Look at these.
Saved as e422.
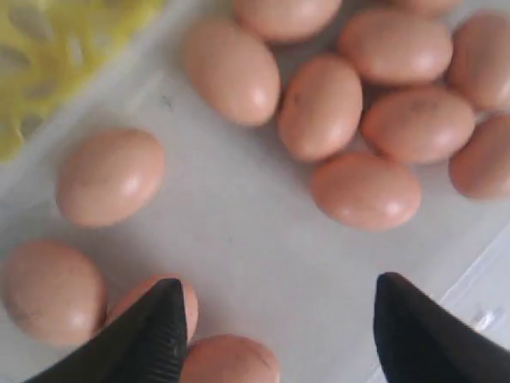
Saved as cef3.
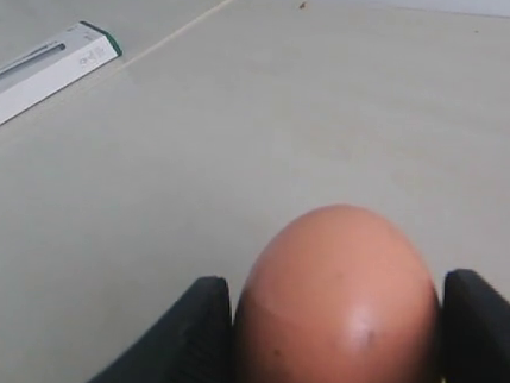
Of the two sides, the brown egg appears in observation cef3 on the right.
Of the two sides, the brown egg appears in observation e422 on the left.
